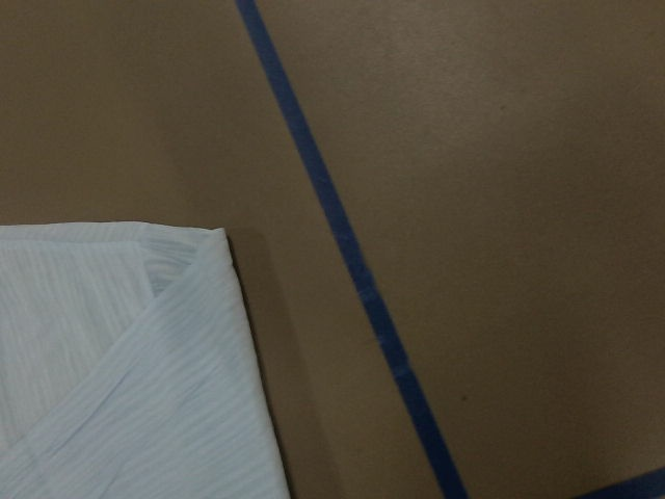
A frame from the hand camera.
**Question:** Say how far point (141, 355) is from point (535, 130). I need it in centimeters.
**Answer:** 23.0 centimeters.

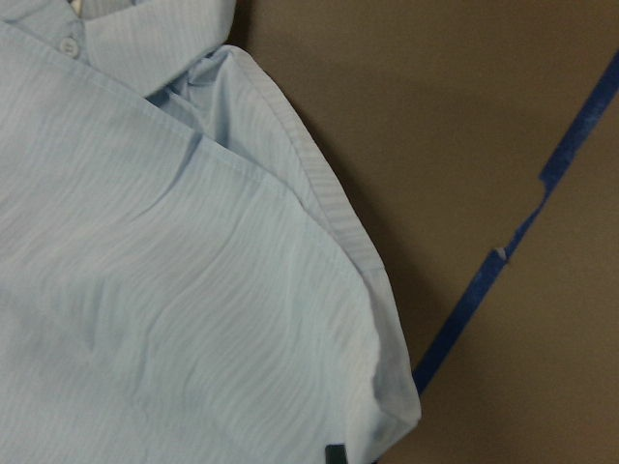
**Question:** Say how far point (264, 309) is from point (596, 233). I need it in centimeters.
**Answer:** 17.7 centimeters.

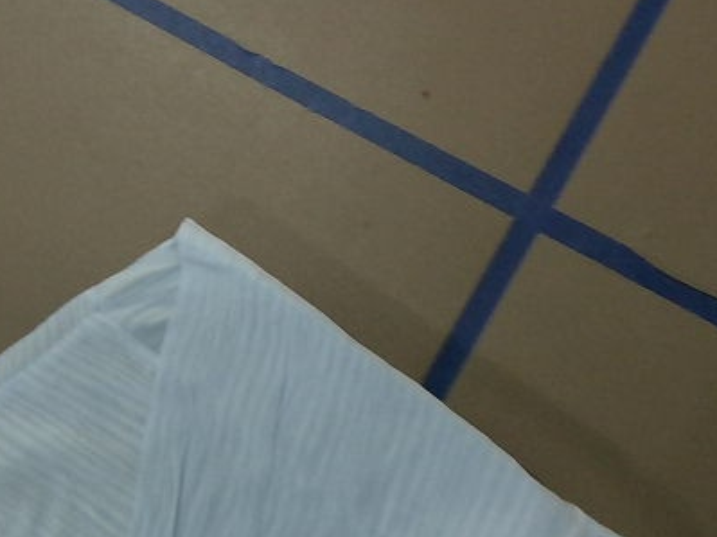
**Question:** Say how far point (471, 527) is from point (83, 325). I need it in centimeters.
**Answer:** 17.0 centimeters.

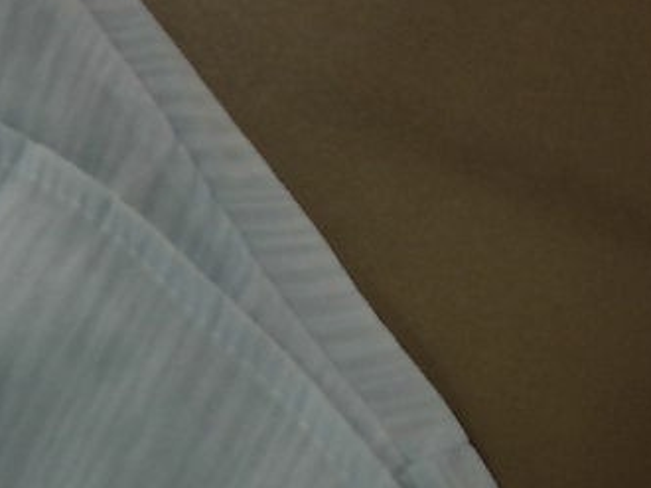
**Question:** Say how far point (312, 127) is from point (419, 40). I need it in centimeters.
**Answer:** 2.4 centimeters.

